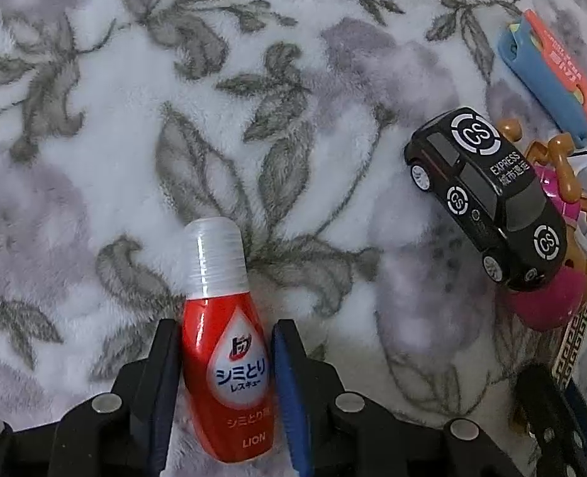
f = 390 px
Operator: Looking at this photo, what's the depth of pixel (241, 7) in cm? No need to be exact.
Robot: 13cm, roughly.
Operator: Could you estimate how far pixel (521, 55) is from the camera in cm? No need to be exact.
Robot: I'd estimate 15cm.
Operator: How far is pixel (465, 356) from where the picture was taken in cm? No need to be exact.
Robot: Pixel (465, 356) sits about 15cm away.
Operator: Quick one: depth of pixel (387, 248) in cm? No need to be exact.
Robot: The camera is 14cm from pixel (387, 248).
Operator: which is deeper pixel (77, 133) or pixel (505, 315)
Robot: Pixel (505, 315) is further away.
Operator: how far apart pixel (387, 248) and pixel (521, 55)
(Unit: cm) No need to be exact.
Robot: Estimated: 12cm.
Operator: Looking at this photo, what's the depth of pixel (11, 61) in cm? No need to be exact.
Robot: Roughly 11cm.
